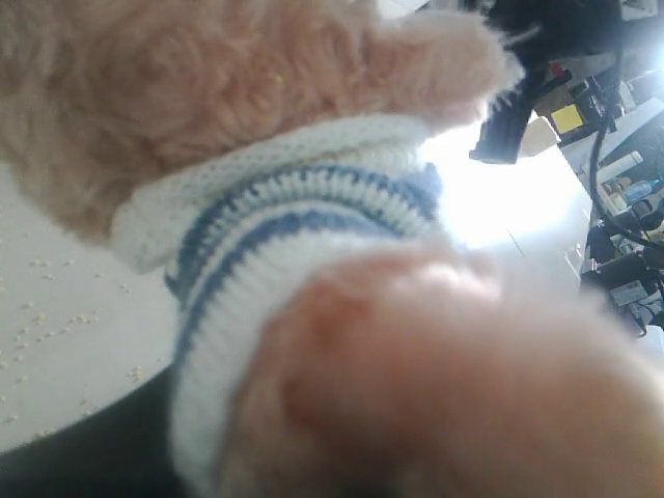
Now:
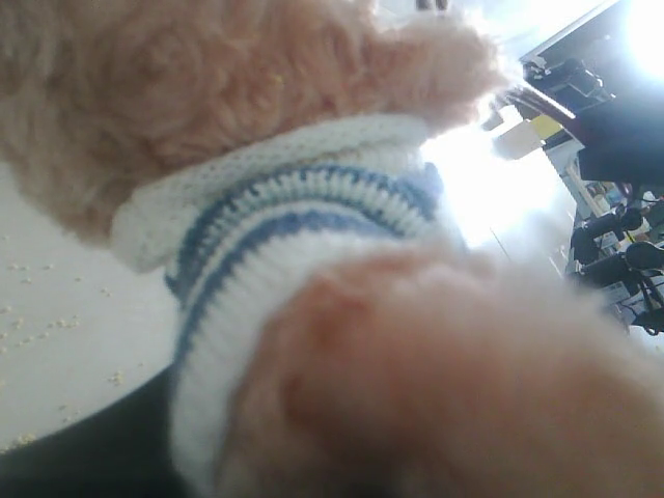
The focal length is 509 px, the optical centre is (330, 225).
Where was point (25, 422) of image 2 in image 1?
[46, 416]
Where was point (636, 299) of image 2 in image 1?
[653, 298]
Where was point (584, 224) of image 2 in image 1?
[600, 222]
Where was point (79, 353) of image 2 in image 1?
[99, 348]
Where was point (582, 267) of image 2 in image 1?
[598, 265]
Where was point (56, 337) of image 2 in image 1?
[76, 332]
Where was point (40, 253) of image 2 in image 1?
[61, 249]
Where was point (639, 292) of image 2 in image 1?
[657, 291]
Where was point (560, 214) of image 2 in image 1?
[576, 212]
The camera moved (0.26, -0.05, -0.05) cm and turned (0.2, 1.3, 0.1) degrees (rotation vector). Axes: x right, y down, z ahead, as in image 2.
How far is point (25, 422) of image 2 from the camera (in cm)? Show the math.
In image 1: (46, 416)
Lens distortion: small
Corrected for the turn = (46, 416) rotated by (-0.2, -1.3, -0.1) degrees = (31, 421)
Shift in x = 31 - 25 = 6 px, too small to triangulate
Depth ≈ 20.4 cm
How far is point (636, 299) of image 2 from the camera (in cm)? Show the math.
In image 1: (653, 298)
Lens distortion: small
Corrected for the turn = (653, 298) rotated by (-0.2, -1.3, -0.1) degrees = (637, 298)
Shift in x = 637 - 636 = 1 px, too small to triangulate
Depth ≈ 105.5 cm
